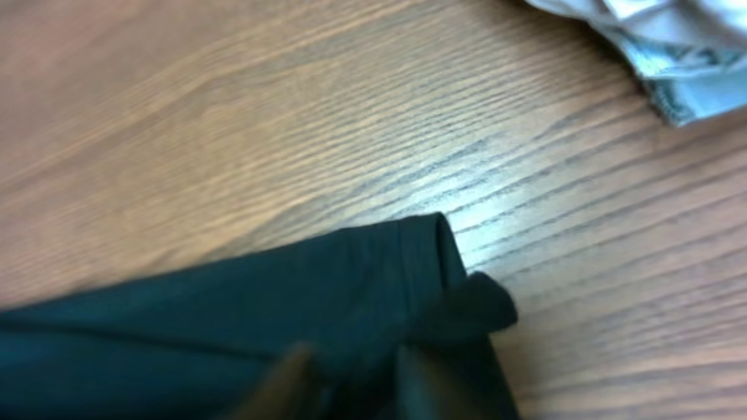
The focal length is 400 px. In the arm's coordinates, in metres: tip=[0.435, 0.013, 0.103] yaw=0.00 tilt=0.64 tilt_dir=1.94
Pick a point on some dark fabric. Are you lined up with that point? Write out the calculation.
Dark fabric: pixel (125, 361)
Where the gripper would land, going straight down: (415, 321)
Error right in the image ~ -0.176 m
Error up in the image ~ -0.030 m
Image right, in the arm's axes = (cos(yaw), sin(yaw)) = (cos(0.00), sin(0.00)) = (1.000, 0.000)
Image up, in the arm's axes = (-sin(yaw), cos(yaw)) = (0.000, 1.000)
Move = error right * image right + error up * image up = -0.176 * (1.000, 0.000) + (-0.030) * (0.000, 1.000) = (-0.176, -0.030) m
Target = tip + move = (0.435, 0.013) + (-0.176, -0.030) = (0.259, -0.017) m
Length of the move = sqrt((-0.176)**2 + (-0.030)**2) = 0.179 m
Lined up (within 0.02 m)? 0.179 >= 0.02, so no
